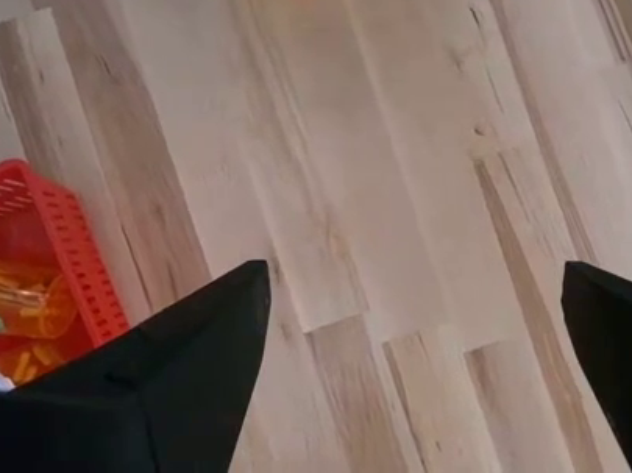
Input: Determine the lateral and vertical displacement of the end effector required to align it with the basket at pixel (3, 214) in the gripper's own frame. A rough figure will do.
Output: left: 242 mm / down: 67 mm
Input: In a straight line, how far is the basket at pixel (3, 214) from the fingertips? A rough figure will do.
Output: 317 mm
